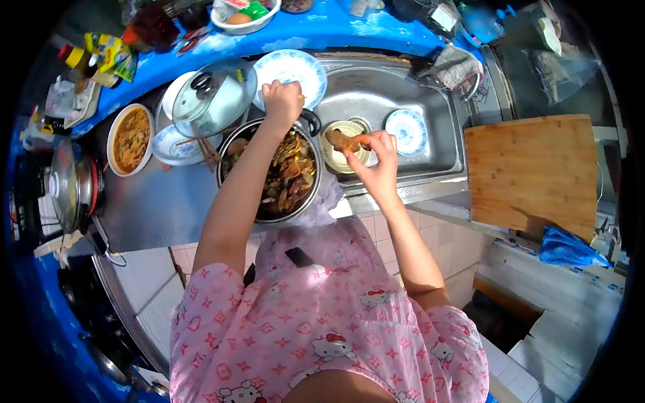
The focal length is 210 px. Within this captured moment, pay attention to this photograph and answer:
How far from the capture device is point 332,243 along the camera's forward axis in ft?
1.544

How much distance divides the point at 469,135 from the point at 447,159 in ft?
0.594

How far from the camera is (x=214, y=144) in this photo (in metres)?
0.451

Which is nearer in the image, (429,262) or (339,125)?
(429,262)

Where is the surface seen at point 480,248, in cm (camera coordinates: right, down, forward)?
(176.0, 45.2, 169.9)

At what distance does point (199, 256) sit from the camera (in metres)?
0.250

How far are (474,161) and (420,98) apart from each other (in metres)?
0.327

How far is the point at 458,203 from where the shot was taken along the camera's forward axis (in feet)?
2.796

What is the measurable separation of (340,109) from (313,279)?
0.645 meters

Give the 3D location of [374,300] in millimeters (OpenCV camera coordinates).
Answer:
(83, 140, 277)

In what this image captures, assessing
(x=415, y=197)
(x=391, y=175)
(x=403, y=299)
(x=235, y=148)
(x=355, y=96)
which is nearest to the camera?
(x=403, y=299)

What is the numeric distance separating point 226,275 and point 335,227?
38.0 cm

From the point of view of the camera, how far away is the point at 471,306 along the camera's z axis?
1.707m

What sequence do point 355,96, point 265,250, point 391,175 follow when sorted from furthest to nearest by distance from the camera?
point 355,96
point 265,250
point 391,175

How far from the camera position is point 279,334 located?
211 millimetres

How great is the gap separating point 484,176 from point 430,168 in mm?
232

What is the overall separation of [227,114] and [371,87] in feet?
1.778

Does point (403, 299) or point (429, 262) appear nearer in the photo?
point (403, 299)

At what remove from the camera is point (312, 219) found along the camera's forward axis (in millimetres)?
545

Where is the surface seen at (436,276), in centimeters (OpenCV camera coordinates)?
(22.4, 13.2, 33.1)

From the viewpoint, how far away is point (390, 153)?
304 millimetres

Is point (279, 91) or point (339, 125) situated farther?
point (339, 125)

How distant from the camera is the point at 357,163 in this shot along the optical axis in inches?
12.81
